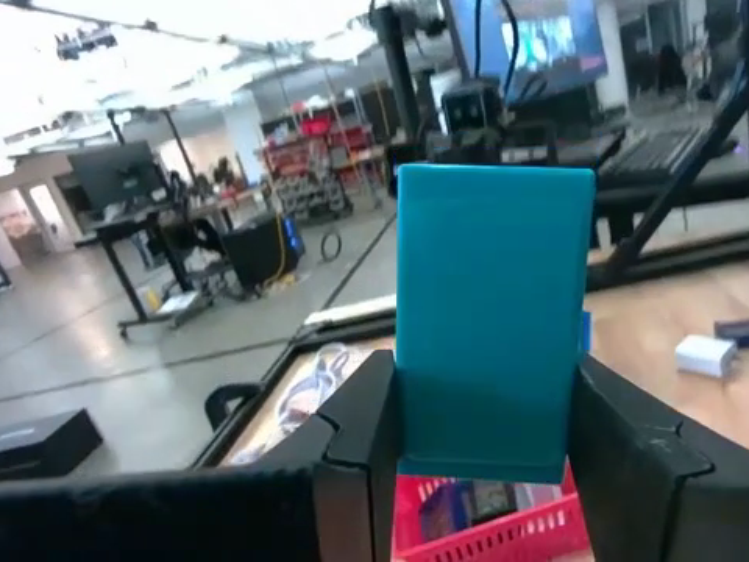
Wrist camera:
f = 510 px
Input: Does the blue block at pixel (493, 220) stretch wider than 6.5 centimeters?
(A) Yes
(B) No
Output: (B)
Input: Guess how far the blue block at pixel (493, 220) is from the lens.
(A) 4.8 centimeters
(B) 2.6 centimeters
(C) 8.7 centimeters
Output: (C)
Input: The blue block at pixel (493, 220) — how long is it?
(A) 1.4 centimeters
(B) 0.7 centimeters
(C) 2.8 centimeters
(D) 5.8 centimeters
Output: (D)
